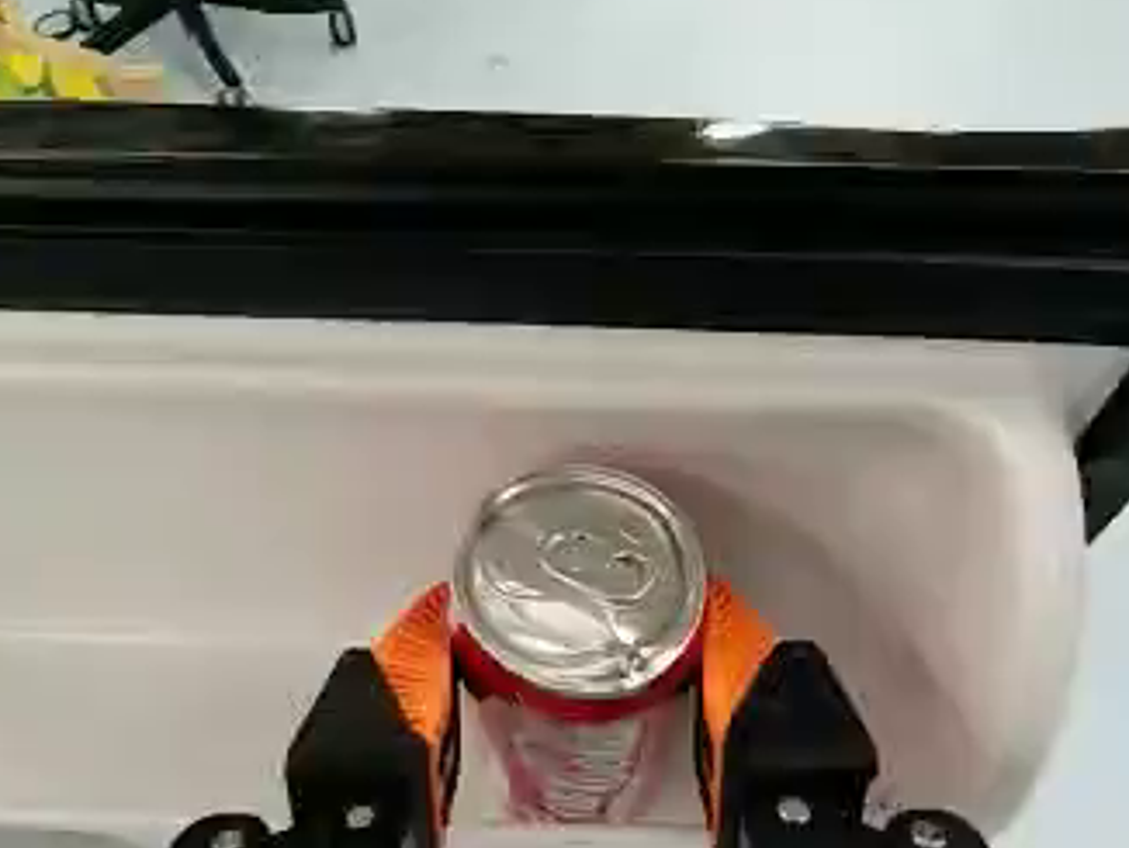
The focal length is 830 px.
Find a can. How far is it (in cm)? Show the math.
Position in the image: (580, 572)
Edge pixels: (455, 643), (697, 643)
Apparent size = 697 - 455 = 242 px
Real size: about 4.7 cm
Distance from the camera = focal length * real size / apparent size = 830 * 4.7 / 242 = 16.1 cm
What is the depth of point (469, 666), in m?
0.168
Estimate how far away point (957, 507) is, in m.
0.167
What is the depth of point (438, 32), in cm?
193.0
